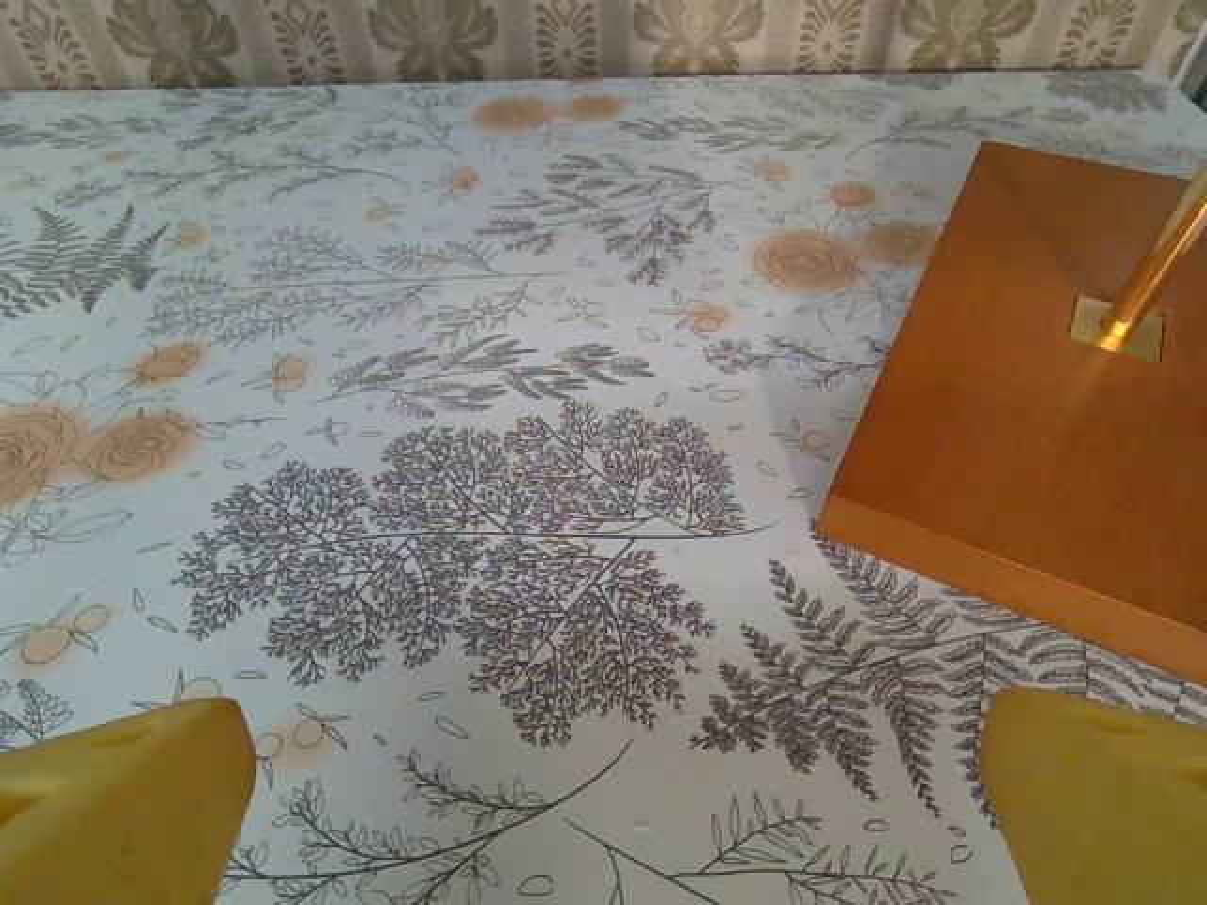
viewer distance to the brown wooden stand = 19.6 centimeters
